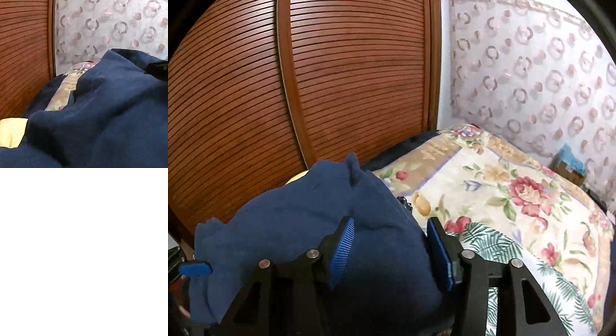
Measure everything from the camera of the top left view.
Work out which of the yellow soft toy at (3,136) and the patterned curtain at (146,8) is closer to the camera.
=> yellow soft toy
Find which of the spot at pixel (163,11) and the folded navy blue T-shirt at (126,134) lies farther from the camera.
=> spot at pixel (163,11)
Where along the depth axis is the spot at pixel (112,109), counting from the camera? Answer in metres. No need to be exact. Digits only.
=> 0.14
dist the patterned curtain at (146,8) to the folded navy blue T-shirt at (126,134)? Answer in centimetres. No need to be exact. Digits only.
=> 190
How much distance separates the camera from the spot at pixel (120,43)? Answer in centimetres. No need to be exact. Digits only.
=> 192
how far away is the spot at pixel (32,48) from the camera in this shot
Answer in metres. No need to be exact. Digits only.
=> 0.90
